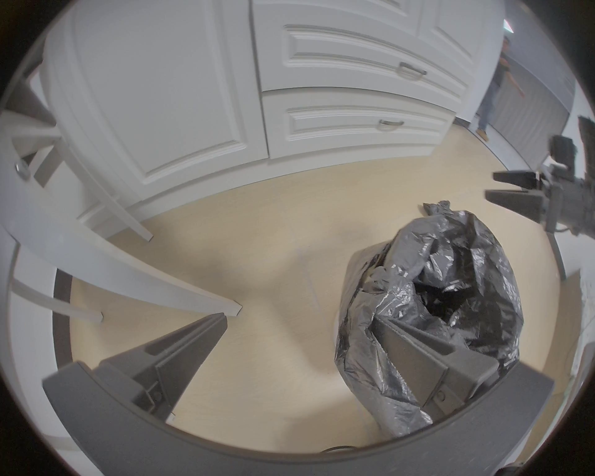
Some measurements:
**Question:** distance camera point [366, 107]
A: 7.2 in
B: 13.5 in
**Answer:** B: 13.5 in

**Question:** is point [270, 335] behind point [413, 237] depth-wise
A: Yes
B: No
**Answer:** A: Yes

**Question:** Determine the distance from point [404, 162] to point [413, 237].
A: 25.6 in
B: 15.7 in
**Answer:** A: 25.6 in

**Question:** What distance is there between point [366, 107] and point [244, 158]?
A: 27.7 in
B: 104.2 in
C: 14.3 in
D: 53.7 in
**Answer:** C: 14.3 in

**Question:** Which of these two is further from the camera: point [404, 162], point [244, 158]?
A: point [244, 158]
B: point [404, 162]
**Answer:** B: point [404, 162]

